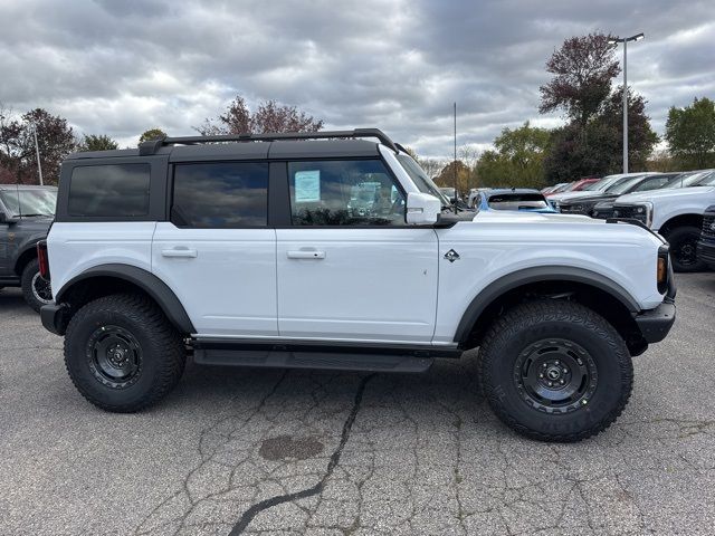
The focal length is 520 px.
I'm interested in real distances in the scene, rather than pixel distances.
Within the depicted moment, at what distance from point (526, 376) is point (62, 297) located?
335cm

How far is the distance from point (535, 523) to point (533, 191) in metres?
8.15

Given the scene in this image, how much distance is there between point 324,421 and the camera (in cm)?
361

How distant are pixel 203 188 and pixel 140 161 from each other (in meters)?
0.52

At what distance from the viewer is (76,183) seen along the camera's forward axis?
3816mm

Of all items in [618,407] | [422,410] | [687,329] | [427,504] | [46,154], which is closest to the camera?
[427,504]

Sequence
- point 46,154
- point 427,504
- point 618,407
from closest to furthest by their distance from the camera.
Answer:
point 427,504 < point 618,407 < point 46,154

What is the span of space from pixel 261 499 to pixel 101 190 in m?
2.49

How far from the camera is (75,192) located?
3820 millimetres

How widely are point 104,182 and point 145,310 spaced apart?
991 mm

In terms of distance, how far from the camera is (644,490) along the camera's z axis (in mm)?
2711

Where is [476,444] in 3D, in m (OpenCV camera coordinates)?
(0.74, 1.11, 3.24)

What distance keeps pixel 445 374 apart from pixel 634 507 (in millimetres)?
1984

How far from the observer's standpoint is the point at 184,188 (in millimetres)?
3672

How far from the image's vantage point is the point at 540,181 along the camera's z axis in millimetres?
42812

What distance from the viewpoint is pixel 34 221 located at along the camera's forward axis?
23.1 ft

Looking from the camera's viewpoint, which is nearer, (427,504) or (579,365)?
(427,504)

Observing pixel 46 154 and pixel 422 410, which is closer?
pixel 422 410

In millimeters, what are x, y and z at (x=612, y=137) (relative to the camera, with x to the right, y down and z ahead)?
(15782, -8046, 31969)

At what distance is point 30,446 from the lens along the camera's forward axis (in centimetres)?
338

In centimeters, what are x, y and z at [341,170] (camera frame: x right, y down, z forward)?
(-11, -65, 345)

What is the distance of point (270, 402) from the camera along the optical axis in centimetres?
396
